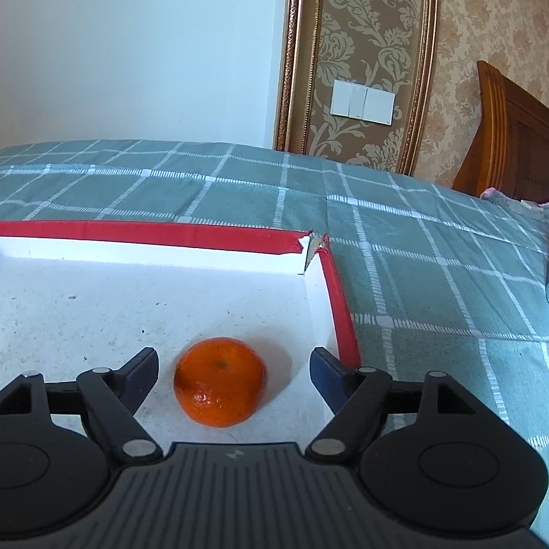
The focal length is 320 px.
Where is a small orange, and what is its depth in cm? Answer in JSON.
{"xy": [219, 381], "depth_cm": 13.5}
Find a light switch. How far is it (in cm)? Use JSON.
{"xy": [379, 101], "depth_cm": 65.3}
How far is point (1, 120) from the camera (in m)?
0.647
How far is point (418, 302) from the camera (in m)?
0.232
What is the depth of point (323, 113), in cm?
67.0
